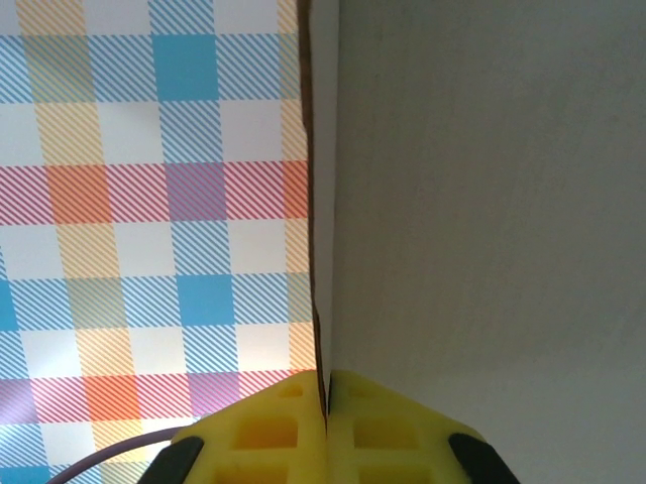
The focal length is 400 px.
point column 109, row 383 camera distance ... 26 in
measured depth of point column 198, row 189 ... 23 in
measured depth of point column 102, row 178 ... 23 in
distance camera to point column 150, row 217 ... 24 in
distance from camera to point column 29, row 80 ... 22 in
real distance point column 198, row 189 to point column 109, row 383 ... 14 in
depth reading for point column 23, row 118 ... 22 in
